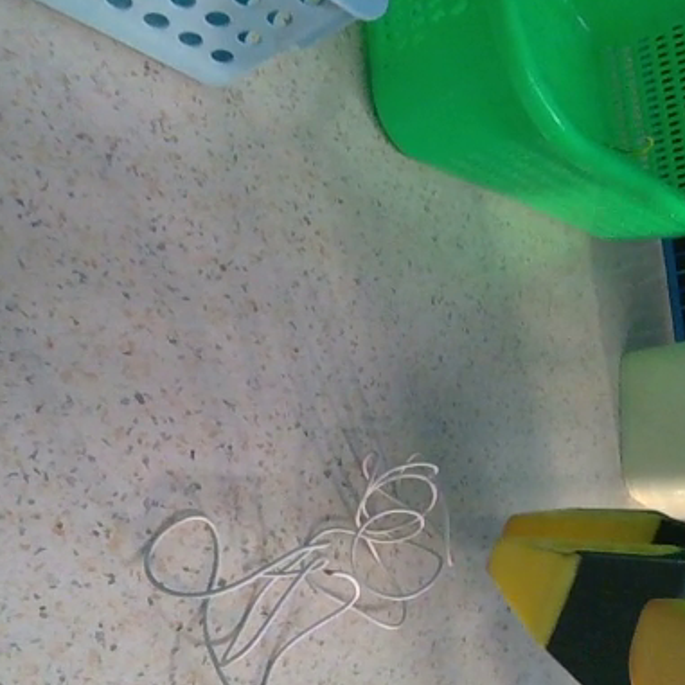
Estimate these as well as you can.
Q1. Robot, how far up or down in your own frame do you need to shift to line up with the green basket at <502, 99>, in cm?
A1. 4.4 up

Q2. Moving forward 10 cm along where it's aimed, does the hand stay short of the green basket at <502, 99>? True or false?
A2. true

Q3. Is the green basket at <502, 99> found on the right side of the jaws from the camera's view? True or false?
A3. true

